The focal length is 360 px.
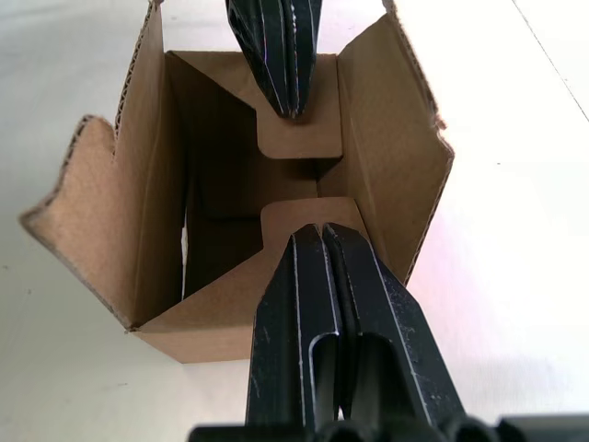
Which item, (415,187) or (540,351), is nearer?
(415,187)

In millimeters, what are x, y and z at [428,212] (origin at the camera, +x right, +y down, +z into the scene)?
(28, -2, 76)

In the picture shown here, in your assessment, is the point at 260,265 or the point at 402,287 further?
the point at 260,265

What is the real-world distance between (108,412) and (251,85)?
12.8 cm

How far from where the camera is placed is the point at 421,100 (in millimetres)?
76

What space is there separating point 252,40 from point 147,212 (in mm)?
63

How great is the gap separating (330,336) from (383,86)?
0.069 meters

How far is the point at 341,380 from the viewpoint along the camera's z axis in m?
0.061

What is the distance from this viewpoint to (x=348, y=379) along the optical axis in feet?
0.202

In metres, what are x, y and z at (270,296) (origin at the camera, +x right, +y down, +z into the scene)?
(-0.005, 0.014, 0.066)

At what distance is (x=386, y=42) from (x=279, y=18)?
0.127ft

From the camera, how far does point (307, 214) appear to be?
11.5cm

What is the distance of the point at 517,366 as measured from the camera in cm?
15.0

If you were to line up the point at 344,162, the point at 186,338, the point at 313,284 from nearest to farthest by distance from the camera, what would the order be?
the point at 313,284, the point at 186,338, the point at 344,162

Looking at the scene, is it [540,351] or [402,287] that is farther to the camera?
[540,351]

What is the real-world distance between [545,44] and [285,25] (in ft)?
0.817

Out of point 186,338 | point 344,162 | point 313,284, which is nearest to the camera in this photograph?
point 313,284

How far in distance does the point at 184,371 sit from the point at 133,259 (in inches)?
2.40

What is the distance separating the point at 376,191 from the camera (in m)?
0.102

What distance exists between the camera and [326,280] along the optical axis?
6.6 centimetres

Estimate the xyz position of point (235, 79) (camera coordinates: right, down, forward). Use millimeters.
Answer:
(-22, -52, 129)

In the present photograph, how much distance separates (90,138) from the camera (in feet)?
0.210

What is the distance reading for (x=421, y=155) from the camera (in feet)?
0.254
